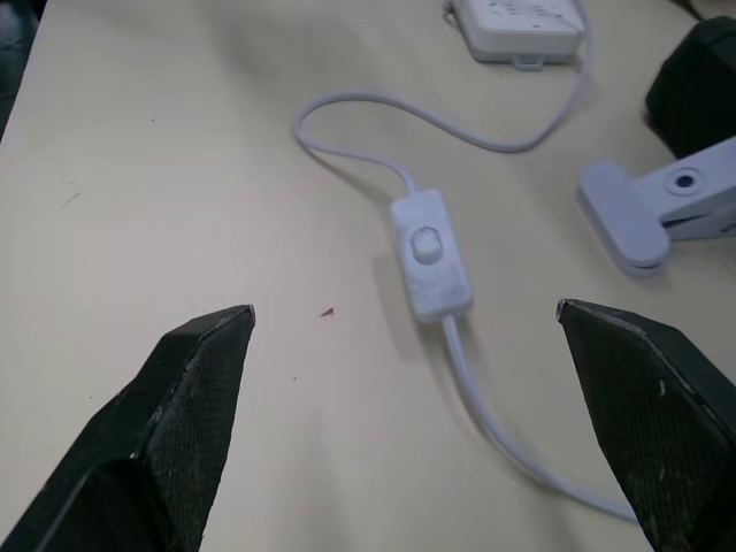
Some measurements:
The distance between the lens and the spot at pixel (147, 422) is 6 centimetres.
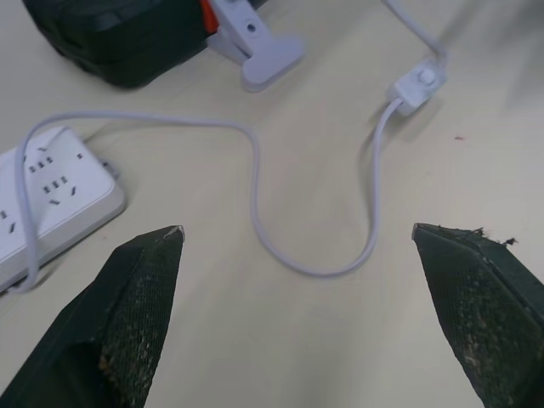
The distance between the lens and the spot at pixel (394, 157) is 26 centimetres.
